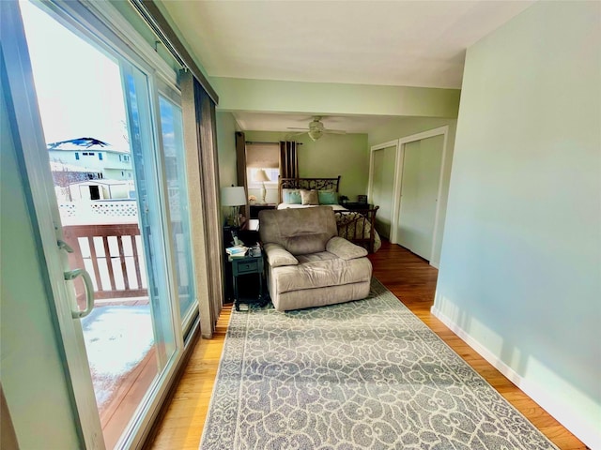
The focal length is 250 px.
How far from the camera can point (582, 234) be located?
132cm

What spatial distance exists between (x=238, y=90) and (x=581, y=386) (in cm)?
343

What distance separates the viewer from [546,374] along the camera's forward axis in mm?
1529

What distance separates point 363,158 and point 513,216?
496 cm

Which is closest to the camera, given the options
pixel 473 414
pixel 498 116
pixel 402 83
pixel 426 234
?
pixel 473 414

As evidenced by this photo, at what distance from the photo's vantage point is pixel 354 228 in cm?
459

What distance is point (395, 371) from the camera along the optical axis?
1.80 m

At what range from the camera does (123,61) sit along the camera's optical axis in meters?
1.34

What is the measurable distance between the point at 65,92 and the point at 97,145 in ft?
0.82

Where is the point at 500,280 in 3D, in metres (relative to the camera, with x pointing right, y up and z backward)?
(1.47, -0.41, -1.82)

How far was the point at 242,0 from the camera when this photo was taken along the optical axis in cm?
148

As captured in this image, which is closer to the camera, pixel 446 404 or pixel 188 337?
pixel 446 404

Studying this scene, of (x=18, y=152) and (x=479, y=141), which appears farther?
(x=479, y=141)

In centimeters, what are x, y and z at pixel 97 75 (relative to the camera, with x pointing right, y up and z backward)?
(-99, 73, -121)

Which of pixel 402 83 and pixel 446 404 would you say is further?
pixel 402 83

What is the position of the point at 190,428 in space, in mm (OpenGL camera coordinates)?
(-625, -1157, -1407)

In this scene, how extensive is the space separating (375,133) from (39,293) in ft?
20.2

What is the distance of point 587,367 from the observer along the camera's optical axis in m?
1.32

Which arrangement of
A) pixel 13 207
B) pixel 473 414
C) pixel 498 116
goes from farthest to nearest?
pixel 498 116
pixel 473 414
pixel 13 207

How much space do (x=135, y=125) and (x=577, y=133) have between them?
249cm

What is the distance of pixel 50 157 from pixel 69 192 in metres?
0.20

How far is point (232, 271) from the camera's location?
2.52 metres

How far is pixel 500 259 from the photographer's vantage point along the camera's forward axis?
1.82 m
